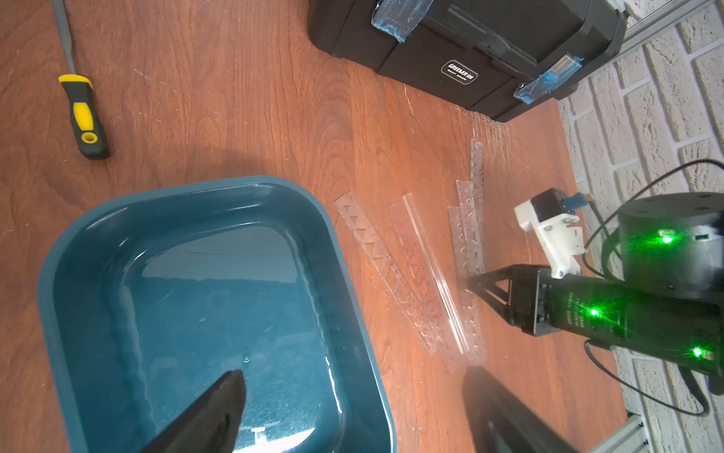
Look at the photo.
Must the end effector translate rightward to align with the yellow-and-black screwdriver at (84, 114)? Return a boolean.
false
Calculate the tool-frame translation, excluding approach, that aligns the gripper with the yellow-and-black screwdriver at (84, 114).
left 19.9 centimeters; up 7.7 centimeters
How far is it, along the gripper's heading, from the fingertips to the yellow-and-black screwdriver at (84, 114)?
14.1 centimeters
